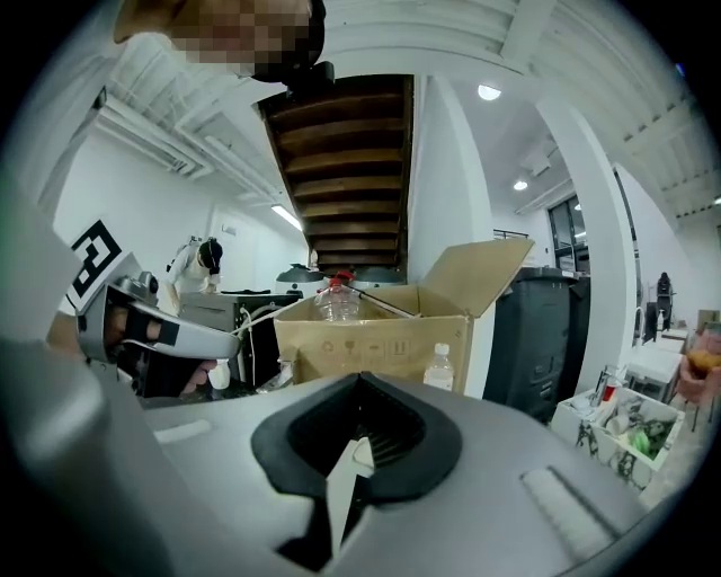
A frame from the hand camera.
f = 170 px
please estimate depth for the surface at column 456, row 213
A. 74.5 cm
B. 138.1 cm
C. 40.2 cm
A. 74.5 cm
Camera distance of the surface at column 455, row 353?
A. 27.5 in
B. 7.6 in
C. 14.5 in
C. 14.5 in
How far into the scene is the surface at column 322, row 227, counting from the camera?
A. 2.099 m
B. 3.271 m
A. 2.099 m
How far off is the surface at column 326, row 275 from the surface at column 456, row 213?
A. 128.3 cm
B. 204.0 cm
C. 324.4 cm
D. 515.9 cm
A. 128.3 cm
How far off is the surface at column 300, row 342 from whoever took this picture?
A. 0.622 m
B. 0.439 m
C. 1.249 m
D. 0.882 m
B. 0.439 m
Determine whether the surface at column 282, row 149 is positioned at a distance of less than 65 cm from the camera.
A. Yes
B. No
B. No
